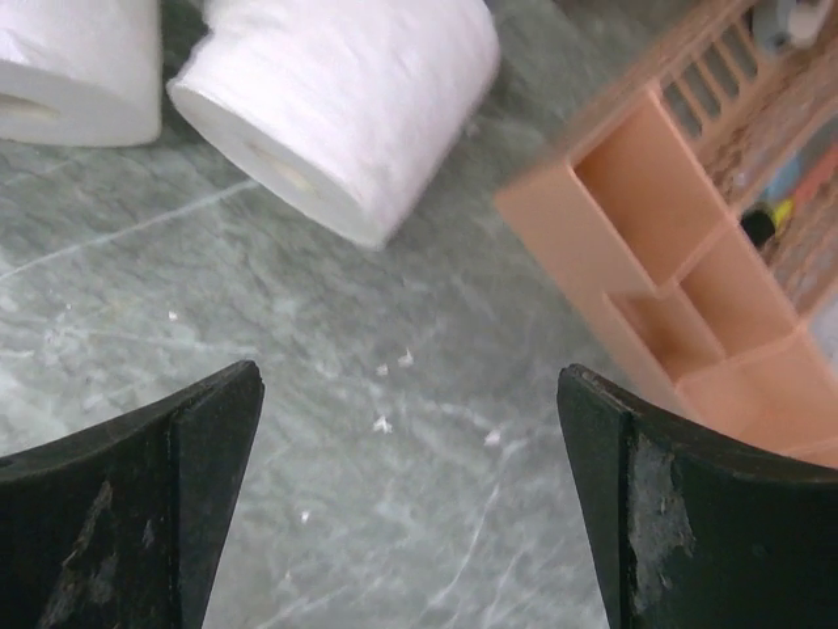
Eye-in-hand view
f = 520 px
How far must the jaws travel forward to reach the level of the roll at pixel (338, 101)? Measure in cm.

9.7 cm

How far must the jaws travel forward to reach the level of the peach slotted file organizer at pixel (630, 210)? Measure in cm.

16.0 cm

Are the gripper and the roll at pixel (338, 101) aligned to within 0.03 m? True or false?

false

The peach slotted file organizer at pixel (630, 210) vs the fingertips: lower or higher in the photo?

higher

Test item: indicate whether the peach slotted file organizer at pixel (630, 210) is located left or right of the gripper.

right

